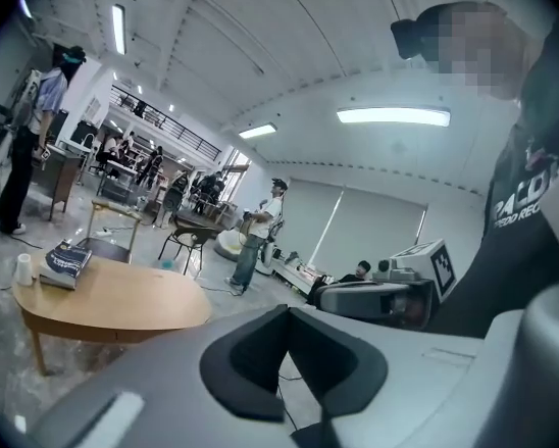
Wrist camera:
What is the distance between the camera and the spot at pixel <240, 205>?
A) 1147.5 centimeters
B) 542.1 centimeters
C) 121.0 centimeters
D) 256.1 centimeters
B
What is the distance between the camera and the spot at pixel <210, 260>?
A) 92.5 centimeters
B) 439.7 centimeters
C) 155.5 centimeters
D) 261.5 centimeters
D
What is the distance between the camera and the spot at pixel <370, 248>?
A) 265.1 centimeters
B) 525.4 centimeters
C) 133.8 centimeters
A
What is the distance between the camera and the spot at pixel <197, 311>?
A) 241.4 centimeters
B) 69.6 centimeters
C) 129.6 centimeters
B
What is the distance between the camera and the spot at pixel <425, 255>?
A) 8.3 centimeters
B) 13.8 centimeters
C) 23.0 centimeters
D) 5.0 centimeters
B
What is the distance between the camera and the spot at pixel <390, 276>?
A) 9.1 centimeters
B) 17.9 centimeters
B
